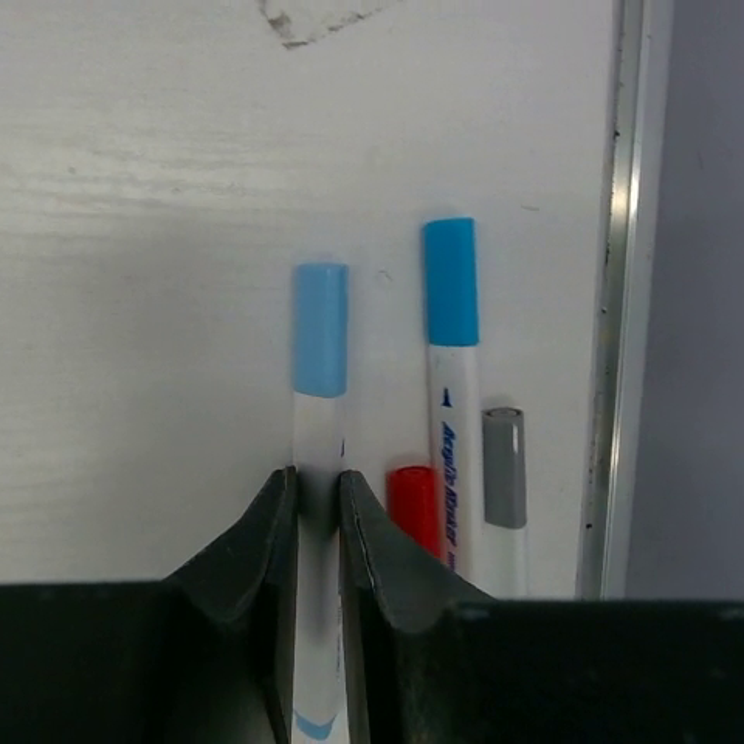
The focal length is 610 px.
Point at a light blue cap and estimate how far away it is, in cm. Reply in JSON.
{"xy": [450, 239], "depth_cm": 14.7}
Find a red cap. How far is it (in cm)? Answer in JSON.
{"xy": [411, 487], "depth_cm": 15.7}
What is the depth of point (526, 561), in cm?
17.2
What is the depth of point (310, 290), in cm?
14.3
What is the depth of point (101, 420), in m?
0.14
